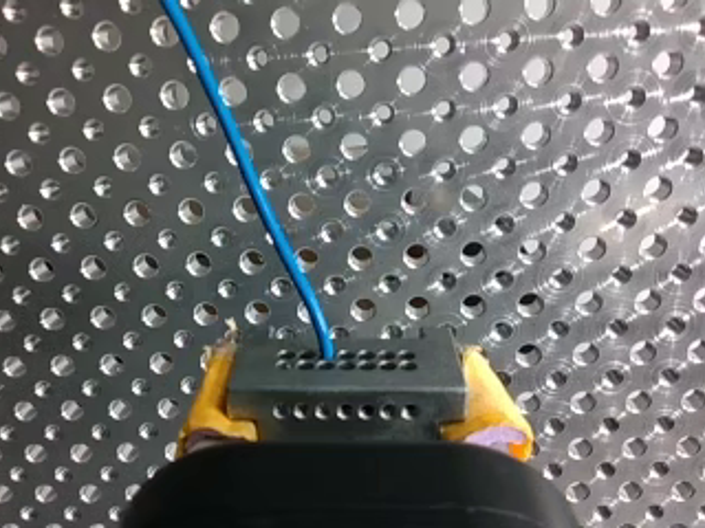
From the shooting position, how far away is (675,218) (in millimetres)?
229

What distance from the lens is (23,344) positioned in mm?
258

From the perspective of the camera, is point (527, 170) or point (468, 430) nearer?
point (468, 430)

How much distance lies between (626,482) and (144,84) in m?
0.233

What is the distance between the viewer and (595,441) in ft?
0.841

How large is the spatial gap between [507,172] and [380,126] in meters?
0.046

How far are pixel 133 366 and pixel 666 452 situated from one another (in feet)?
0.685

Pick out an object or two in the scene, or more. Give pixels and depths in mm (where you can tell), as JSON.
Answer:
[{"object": "black connector", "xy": [346, 379], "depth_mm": 113}, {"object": "thin blue cable", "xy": [267, 210]}]

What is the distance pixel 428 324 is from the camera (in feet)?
0.808

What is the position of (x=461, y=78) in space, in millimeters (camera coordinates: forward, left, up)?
(219, -35, 61)

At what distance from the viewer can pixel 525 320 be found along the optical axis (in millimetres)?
243

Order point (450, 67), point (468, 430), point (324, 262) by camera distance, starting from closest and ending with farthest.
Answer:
point (468, 430), point (450, 67), point (324, 262)

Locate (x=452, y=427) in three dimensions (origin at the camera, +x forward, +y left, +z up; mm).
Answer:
(113, -17, -28)

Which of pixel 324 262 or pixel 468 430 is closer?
pixel 468 430

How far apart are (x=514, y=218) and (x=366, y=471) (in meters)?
0.165

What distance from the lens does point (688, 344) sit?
0.242 metres

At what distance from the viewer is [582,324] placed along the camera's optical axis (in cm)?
24.3

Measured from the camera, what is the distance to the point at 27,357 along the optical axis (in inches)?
10.23
